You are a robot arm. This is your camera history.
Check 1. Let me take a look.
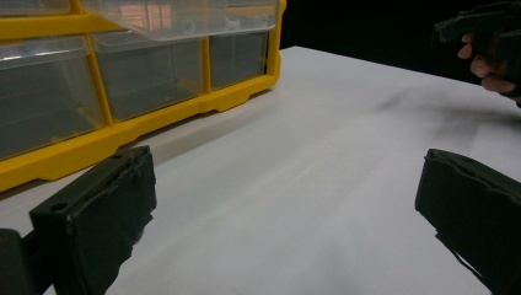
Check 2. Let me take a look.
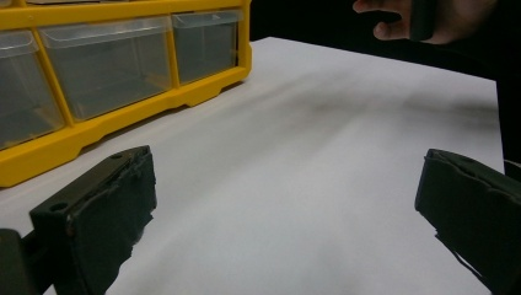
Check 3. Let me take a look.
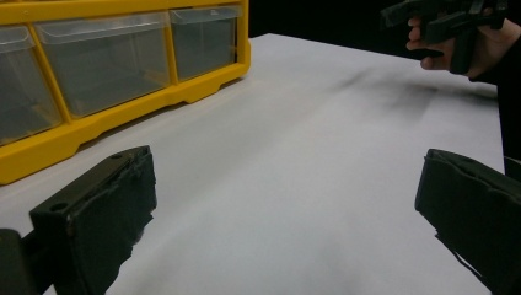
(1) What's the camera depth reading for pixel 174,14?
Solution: approx. 10.8 in
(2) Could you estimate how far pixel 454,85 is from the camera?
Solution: approx. 17.3 in
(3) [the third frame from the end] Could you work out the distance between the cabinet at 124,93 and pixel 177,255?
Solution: approx. 6.5 in
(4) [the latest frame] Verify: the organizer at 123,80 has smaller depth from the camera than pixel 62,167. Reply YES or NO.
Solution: NO
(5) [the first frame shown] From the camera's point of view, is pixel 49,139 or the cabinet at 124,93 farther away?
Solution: the cabinet at 124,93
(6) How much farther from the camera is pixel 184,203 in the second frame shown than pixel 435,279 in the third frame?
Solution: 1.7 in
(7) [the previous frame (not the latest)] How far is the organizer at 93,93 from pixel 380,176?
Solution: approx. 10.9 in
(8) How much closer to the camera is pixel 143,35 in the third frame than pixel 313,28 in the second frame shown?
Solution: 16.3 in
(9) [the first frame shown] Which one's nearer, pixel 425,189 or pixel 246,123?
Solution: pixel 425,189
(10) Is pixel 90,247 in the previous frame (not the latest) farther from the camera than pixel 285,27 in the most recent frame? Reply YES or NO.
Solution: NO
